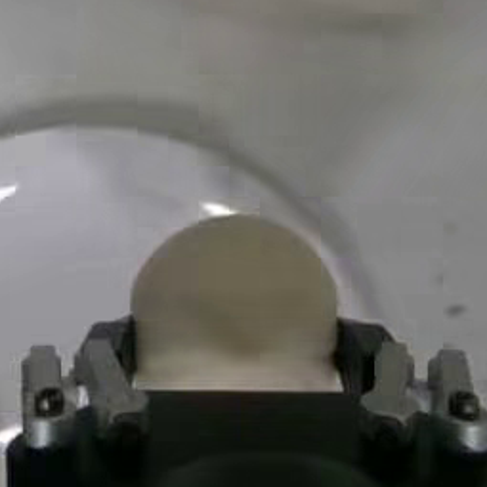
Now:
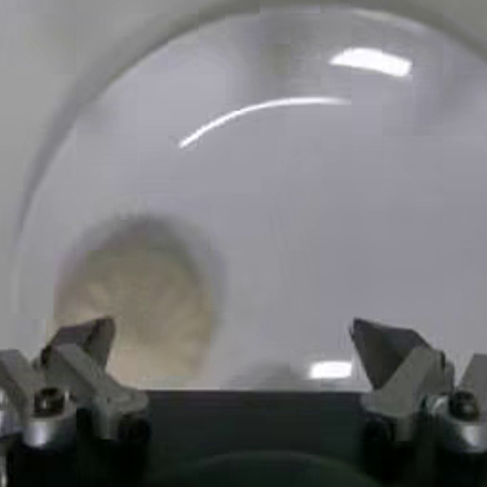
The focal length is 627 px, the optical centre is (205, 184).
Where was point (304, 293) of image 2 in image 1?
hidden
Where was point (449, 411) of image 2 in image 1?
on the gripper
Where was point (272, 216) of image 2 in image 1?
[46, 339]
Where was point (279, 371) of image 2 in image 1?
out of view
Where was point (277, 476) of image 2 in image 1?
on the gripper
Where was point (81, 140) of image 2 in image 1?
out of view
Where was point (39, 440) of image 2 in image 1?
on the gripper
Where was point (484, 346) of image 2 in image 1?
hidden
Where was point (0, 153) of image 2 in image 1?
out of view
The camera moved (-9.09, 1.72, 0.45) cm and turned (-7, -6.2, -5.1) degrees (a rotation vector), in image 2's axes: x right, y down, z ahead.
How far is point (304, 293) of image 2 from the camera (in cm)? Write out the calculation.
Match in image 1: hidden, so can't triangulate
Depth ≈ 34.9 cm
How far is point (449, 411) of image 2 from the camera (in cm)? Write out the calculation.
Match in image 1: it moves with the camera, so can't triangulate
Depth ≈ 15.3 cm
